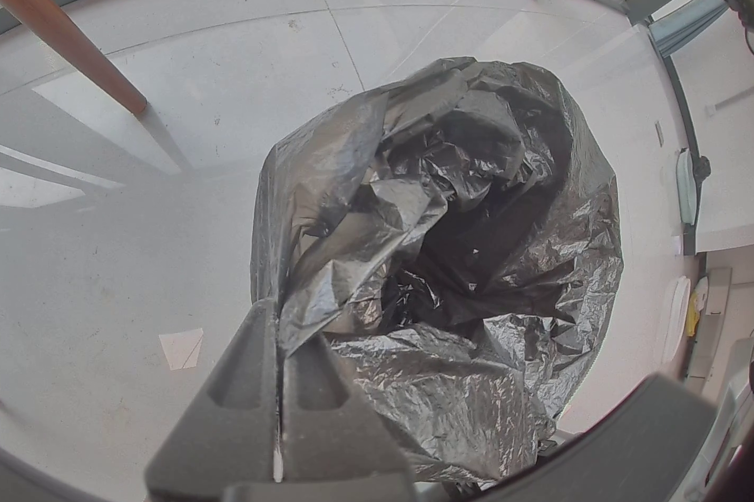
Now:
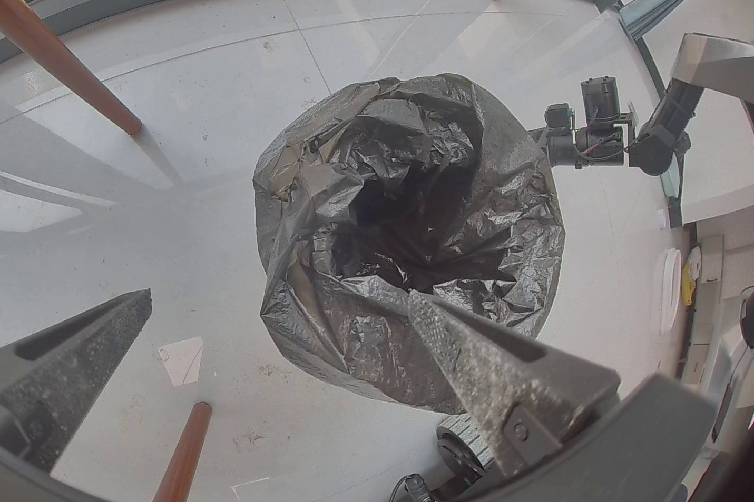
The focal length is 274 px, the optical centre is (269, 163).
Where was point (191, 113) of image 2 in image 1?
[205, 93]
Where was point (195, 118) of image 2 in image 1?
[208, 98]
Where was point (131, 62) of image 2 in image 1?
[143, 34]
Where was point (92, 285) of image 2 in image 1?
[87, 273]
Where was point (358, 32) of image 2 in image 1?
[392, 18]
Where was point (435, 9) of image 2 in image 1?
[473, 1]
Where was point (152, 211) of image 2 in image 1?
[154, 198]
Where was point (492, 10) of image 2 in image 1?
[531, 10]
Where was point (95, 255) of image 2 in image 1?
[91, 241]
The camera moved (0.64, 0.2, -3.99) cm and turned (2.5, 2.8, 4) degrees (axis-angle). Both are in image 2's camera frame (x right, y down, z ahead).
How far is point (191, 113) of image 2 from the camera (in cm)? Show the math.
In image 1: (205, 93)
Lens distortion: small
Without the rotation = (205, 93) rotated by (-2.5, -2.8, -4) degrees = (187, 110)
Parallax in x = 187 - 191 = -4 px, too small to triangulate
Estimated depth ≈ 40.5 cm
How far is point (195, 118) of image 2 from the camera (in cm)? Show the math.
In image 1: (208, 98)
Lens distortion: small
Without the rotation = (208, 98) rotated by (-2.5, -2.8, -4) degrees = (190, 115)
Parallax in x = 190 - 195 = -5 px, too small to triangulate
Estimated depth ≈ 40.4 cm
